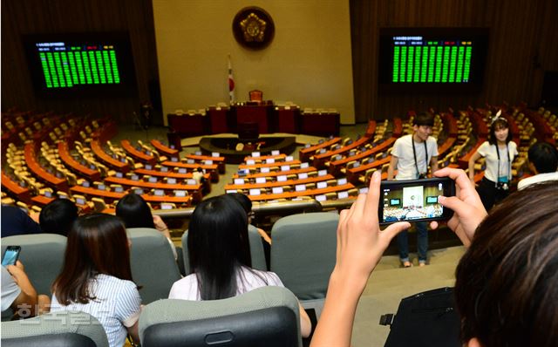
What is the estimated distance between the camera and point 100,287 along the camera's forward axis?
1.77 metres

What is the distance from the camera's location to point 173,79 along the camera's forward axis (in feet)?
46.9

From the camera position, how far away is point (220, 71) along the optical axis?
14.2 meters

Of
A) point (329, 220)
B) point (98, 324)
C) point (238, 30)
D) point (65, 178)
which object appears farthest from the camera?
point (238, 30)

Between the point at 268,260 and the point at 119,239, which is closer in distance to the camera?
the point at 119,239

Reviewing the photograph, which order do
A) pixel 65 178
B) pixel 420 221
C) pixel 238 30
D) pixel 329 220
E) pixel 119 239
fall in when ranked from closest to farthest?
pixel 420 221 → pixel 119 239 → pixel 329 220 → pixel 65 178 → pixel 238 30

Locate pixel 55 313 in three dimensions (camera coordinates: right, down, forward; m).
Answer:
(-0.65, 0.40, 1.20)

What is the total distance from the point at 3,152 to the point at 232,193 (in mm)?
10898

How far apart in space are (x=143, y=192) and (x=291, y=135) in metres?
6.12

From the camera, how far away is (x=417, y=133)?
3.84 meters

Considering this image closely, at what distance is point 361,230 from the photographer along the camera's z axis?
30.2 inches

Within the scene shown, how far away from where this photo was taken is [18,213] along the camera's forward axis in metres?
3.05

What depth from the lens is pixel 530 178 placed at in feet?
9.25

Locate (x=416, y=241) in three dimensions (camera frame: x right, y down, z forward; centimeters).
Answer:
(134, 67, 404)

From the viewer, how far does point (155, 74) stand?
49.1 ft

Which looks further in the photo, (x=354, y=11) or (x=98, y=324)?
(x=354, y=11)

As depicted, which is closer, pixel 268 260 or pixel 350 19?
pixel 268 260

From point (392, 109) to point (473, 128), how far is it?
326 centimetres

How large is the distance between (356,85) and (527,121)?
18.1 ft

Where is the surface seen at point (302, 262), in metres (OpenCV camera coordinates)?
(0.14, 0.53, 2.44)

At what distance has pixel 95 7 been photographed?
14.3 m

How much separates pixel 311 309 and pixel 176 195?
225 inches

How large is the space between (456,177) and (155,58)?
1514 cm
